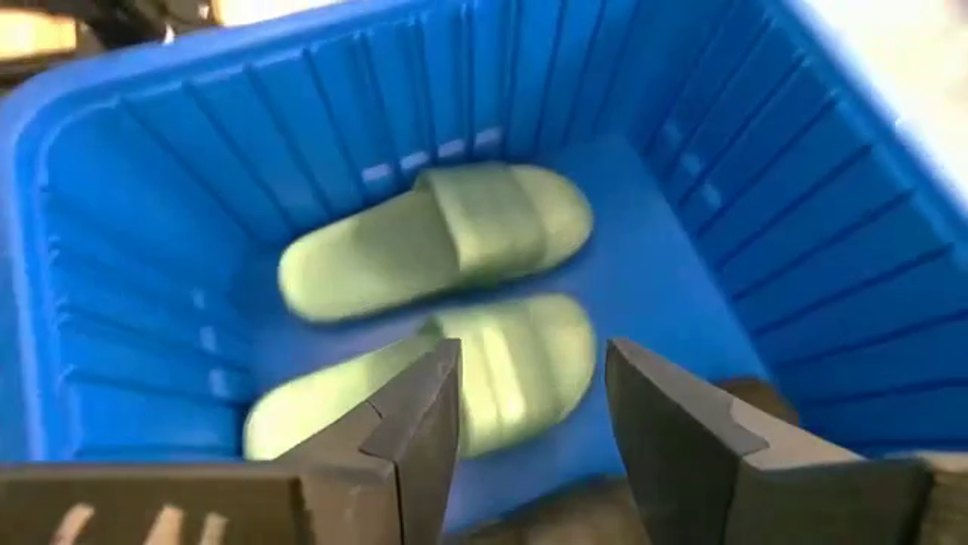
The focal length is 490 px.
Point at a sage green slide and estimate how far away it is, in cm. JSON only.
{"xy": [489, 221], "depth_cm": 37.3}
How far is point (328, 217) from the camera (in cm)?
40.9
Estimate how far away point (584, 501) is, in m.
0.324
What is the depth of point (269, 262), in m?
0.410
